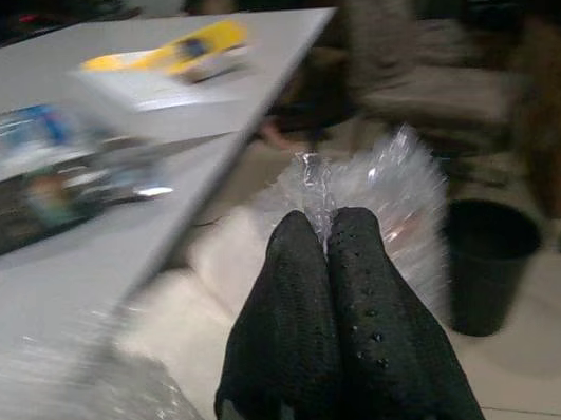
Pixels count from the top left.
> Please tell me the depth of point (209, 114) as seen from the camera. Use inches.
16.2 inches.
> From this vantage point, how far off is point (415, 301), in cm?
6.6 centimetres.
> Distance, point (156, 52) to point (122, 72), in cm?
5.8 centimetres.
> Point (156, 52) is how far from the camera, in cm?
51.7 centimetres.
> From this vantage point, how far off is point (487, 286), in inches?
35.4 inches.
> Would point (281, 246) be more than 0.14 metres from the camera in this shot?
No.
